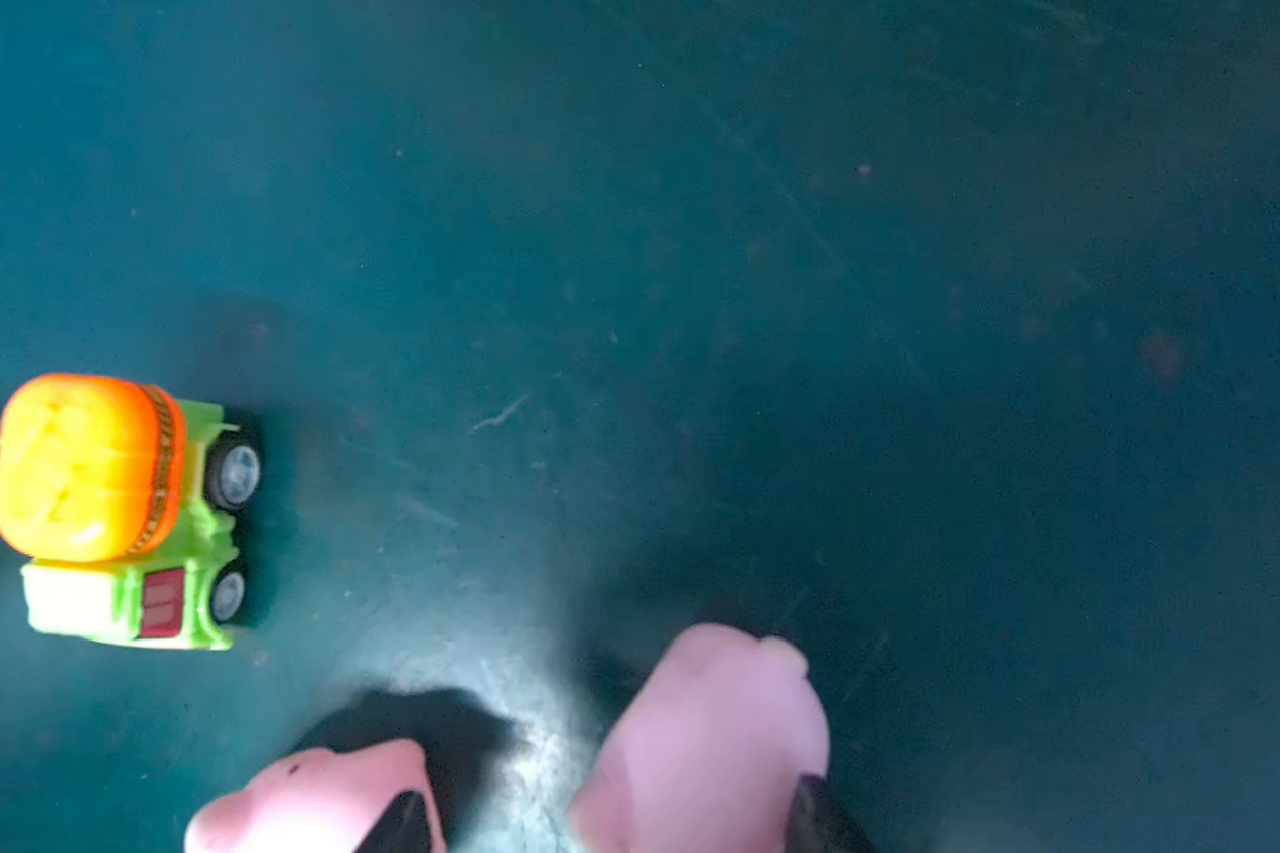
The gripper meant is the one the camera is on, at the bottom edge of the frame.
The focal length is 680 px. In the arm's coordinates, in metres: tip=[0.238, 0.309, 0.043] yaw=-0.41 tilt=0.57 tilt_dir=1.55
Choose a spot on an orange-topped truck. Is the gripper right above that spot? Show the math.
Orange-topped truck: pixel (119, 507)
Going straight down, the gripper lands at: (593, 802)
Offset right in the image: about -0.079 m
Offset up in the image: about 0.041 m
Image right, in the arm's axes = (cos(yaw), sin(yaw)) = (cos(-0.41), sin(-0.41)) = (0.917, -0.399)
Image up, in the arm's axes = (-sin(yaw), cos(yaw)) = (0.399, 0.917)
Move = offset right * image right + offset up * image up = -0.079 * (0.917, -0.399) + 0.041 * (0.399, 0.917) = (-0.056, 0.069) m
Target = tip + move = (0.238, 0.309) + (-0.056, 0.069) = (0.182, 0.378) m
Length of the move = sqrt((-0.056)^2 + 0.069^2) = 0.089 m
Lined up (within 0.02 m)? 0.089 >= 0.02, so no
